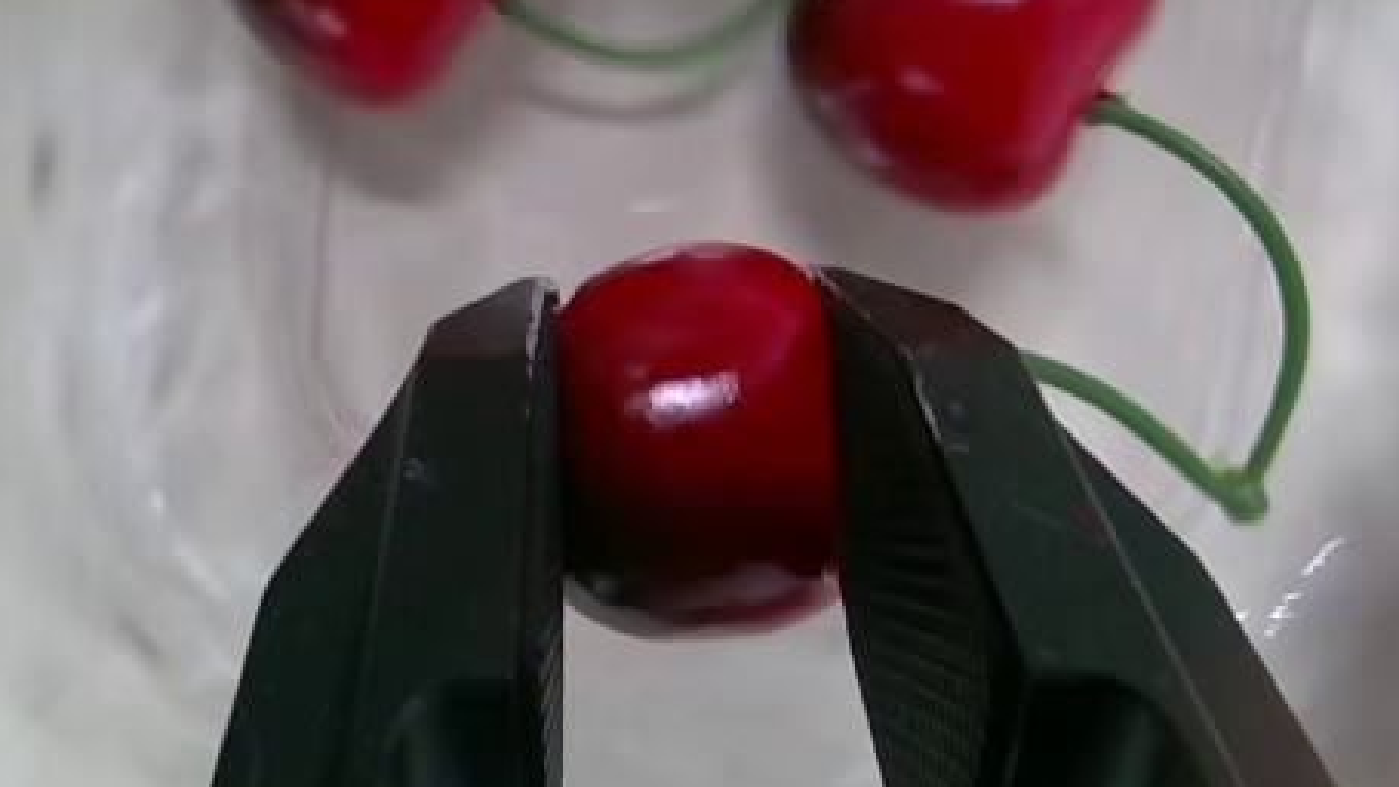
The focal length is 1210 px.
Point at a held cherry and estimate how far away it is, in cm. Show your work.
Pixel: (699, 431)
Endpoints: (690, 247), (707, 631)
Span in the image = √((707 − 690)² + (631 − 247)²) = 384 px
Physical span ≈ 2.9 cm
Depth = focal length × physical span ÷ span in the image = 1210 × 2.9 ÷ 384 = 9.1 cm
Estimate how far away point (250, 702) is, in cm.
6.1
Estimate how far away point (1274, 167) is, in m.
0.127
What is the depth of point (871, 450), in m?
0.080
